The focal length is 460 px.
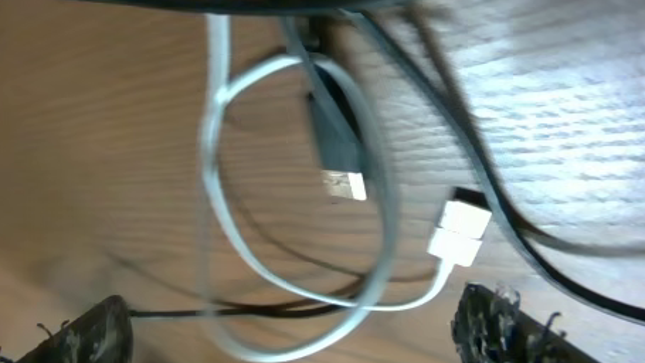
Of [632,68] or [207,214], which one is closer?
[632,68]

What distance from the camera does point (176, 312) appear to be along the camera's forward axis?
11.74 inches

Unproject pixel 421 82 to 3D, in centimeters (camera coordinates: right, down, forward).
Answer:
(2.7, -2.7, 12.7)

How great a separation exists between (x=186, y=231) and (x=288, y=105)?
0.350 feet

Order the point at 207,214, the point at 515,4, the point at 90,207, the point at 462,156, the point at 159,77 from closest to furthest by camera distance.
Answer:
the point at 515,4 < the point at 462,156 < the point at 159,77 < the point at 207,214 < the point at 90,207

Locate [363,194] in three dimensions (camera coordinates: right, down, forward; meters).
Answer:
(0.014, 0.005, 0.163)

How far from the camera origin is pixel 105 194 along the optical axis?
0.755ft

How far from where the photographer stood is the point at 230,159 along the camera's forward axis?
17.6 centimetres

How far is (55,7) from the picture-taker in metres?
0.155

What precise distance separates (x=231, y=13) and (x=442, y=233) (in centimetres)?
9.9

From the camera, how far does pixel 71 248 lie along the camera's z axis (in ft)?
0.968

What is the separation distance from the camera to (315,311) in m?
0.229

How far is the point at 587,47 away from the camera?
0.107m

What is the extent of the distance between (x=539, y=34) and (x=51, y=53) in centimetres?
17.0

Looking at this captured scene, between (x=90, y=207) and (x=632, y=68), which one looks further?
(x=90, y=207)

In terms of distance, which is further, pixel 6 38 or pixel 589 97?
pixel 6 38

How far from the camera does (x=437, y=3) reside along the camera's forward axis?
0.111 meters

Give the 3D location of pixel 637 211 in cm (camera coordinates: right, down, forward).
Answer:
(8.4, 0.8, 13.1)

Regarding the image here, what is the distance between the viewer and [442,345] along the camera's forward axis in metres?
0.208

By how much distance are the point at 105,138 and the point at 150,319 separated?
6.93 inches

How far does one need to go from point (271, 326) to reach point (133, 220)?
3.78 inches

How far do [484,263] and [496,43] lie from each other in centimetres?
8.1

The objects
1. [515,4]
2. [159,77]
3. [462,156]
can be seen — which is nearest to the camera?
[515,4]
